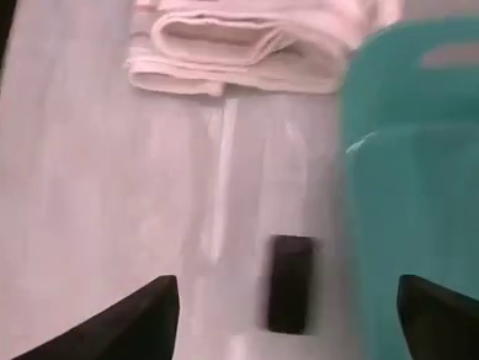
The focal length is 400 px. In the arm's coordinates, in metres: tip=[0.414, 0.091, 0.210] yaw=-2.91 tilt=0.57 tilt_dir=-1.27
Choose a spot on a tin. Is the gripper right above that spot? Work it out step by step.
Tin: pixel (288, 284)
Going straight down, the gripper lands at: (280, 299)
Error right in the image ≈ 0.007 m
Error up in the image ≈ 0.013 m
Image right, in the arm's axes = (cos(yaw), sin(yaw)) = (cos(-2.91), sin(-2.91)) = (-0.973, -0.230)
Image up, in the arm's axes = (-sin(yaw), cos(yaw)) = (0.230, -0.973)
Move = error right × image right + error up × image up = 0.007 × (-0.973, -0.230) + 0.013 × (0.230, -0.973) = (-0.004, -0.014) m
New position = tip + move = (0.414, 0.091) + (-0.004, -0.014) = (0.410, 0.077) m
Length of the move = √((-0.004)² + (-0.014)²) = 0.015 m
Lined up (within 0.02 m)? 0.015 < 0.02, so yes
